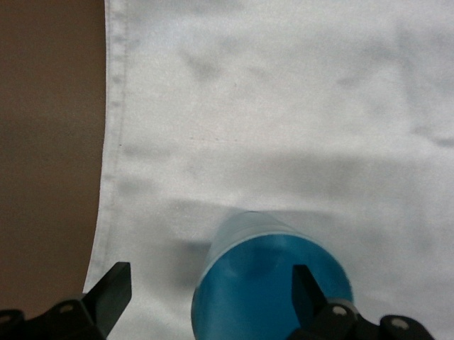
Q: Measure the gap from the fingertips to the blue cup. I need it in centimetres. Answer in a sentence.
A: The straight-line distance between the gripper tips and the blue cup is 3.7 centimetres.
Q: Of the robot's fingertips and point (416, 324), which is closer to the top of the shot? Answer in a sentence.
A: The robot's fingertips are closer to the top edge than point (416, 324).
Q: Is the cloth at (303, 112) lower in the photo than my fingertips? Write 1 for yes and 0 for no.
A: 0.
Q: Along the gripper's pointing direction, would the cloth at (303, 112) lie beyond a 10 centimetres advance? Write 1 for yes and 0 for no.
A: 0
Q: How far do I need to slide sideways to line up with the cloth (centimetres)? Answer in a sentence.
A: Centering the tool tip on the cloth calls for a sideways translation of 6.5 centimetres to the right.
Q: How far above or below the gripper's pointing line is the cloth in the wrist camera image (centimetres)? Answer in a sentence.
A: From the hand camera's perspective, the cloth is offset from the gripper centerline by 10.3 centimetres up.
